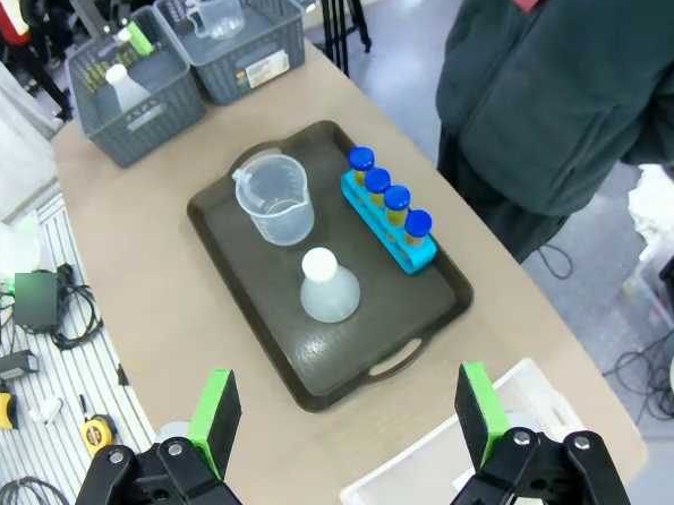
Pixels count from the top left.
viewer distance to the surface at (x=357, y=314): 0.574 m
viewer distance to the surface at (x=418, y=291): 0.578 m
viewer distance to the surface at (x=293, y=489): 0.495 m
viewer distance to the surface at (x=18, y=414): 0.674 m
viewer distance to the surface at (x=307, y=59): 0.769 m
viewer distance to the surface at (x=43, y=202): 1.733 m
